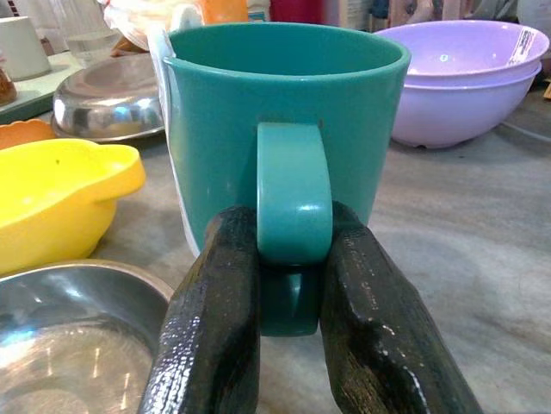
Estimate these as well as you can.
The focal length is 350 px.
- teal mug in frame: Yes.
